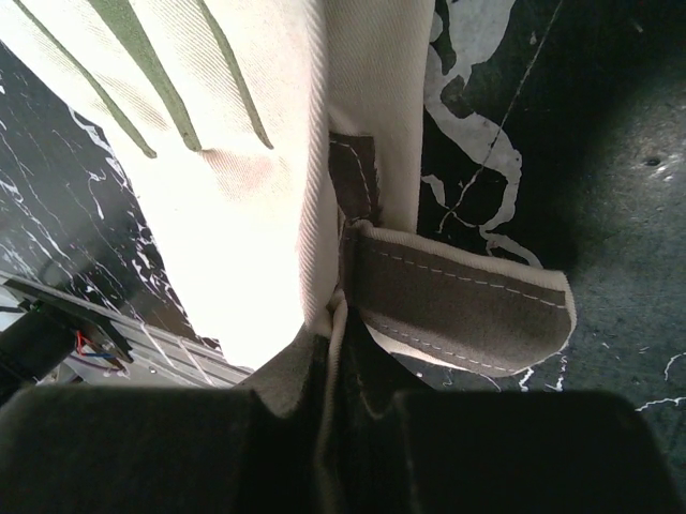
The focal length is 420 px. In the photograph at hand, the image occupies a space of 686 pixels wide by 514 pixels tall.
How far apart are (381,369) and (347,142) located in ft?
0.201

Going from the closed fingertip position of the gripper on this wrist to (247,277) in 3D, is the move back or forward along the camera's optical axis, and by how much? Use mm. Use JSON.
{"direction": "forward", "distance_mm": 51}

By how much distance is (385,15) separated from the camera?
0.304ft

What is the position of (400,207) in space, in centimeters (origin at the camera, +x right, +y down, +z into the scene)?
(1.7, -1.6, 12.4)

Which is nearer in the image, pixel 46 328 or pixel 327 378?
pixel 327 378

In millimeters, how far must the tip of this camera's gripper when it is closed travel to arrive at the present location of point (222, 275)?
84

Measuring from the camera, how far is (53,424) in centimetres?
3.2

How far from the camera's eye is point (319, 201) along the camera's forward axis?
0.100 metres

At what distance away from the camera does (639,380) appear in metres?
0.135

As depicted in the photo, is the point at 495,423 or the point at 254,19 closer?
the point at 495,423

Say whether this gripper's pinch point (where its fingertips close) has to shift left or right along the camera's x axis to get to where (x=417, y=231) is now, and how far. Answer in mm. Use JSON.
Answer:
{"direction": "right", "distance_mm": 27}

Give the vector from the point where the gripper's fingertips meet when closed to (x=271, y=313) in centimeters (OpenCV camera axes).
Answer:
(-3.4, 0.7, 6.4)

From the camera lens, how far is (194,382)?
0.405 m

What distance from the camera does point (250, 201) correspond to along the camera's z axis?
158 mm

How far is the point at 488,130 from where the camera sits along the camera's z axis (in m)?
0.105

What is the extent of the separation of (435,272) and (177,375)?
35.8 centimetres

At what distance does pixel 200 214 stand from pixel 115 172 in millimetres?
64

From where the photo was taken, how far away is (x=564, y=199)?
10.7 cm

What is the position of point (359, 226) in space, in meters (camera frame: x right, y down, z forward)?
(0.005, -0.010, 0.123)

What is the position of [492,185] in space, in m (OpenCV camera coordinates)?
(0.040, -0.021, 0.114)

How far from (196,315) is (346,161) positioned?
175 millimetres

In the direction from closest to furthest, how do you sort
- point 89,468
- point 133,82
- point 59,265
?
point 89,468
point 133,82
point 59,265

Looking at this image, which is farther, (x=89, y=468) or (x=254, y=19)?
(x=254, y=19)

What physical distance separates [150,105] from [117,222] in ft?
0.395

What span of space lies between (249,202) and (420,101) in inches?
3.12

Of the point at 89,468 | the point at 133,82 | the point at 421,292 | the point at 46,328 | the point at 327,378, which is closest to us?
the point at 89,468

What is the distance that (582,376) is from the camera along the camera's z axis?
14.6cm
